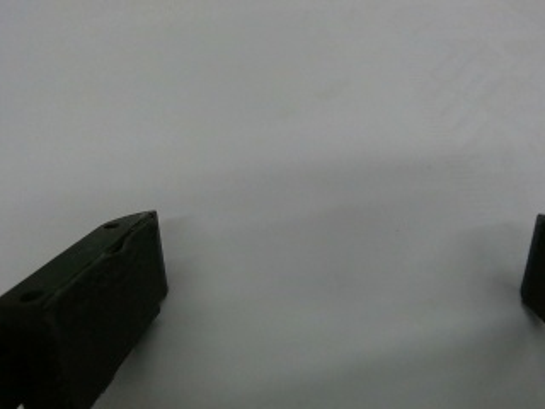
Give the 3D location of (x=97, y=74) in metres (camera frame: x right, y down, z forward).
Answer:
(-0.074, -0.055, 0.164)

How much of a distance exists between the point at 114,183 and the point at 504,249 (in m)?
0.140

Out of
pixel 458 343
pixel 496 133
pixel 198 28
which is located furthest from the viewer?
pixel 198 28

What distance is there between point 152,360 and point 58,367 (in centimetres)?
6.0

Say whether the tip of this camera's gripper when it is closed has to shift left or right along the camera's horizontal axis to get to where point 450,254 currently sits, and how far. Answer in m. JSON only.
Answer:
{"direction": "right", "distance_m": 0.040}

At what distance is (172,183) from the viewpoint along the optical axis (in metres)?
0.139

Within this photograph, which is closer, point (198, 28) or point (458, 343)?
point (458, 343)

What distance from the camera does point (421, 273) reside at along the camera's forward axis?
11.8cm

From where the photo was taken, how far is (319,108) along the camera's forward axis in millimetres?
149

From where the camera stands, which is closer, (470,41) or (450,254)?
(450,254)

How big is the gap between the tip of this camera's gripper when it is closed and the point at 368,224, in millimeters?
20

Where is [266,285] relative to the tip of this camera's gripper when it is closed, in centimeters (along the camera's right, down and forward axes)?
(-2.2, 1.9, 0.9)

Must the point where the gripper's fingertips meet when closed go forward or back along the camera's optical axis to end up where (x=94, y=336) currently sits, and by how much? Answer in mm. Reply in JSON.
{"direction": "back", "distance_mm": 46}

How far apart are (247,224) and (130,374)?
58 millimetres

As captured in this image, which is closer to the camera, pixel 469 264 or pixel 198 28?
pixel 469 264

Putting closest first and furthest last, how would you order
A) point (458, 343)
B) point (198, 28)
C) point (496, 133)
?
point (458, 343)
point (496, 133)
point (198, 28)

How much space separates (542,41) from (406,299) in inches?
5.44

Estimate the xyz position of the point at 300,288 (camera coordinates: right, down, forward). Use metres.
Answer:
(0.009, 0.027, 0.120)

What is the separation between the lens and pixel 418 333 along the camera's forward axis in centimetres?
11.1

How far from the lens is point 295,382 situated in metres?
0.109

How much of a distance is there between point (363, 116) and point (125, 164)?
0.307 feet

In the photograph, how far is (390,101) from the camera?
14.8 cm

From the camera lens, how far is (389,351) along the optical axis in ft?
0.359

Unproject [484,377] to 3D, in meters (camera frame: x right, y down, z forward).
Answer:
(0.063, 0.052, 0.104)

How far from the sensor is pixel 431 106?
0.479 feet

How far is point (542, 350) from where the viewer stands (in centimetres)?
10.6

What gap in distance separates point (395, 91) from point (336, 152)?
0.131ft
